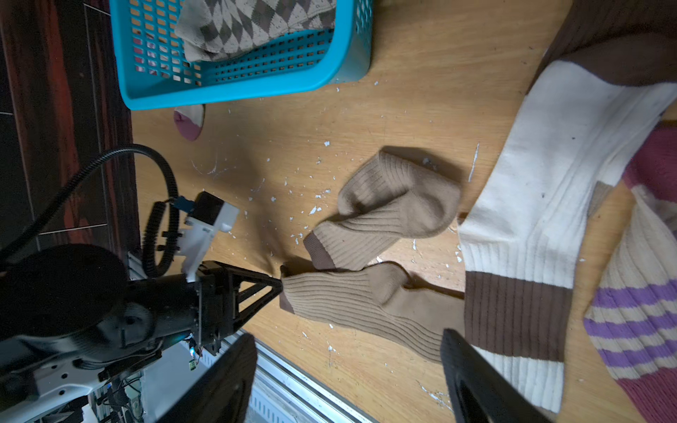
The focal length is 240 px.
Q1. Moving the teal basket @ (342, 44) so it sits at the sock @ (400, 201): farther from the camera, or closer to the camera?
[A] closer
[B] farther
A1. [B] farther

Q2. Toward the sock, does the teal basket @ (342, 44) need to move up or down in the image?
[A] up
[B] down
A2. [B] down

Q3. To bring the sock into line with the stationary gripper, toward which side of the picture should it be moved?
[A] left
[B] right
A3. [A] left

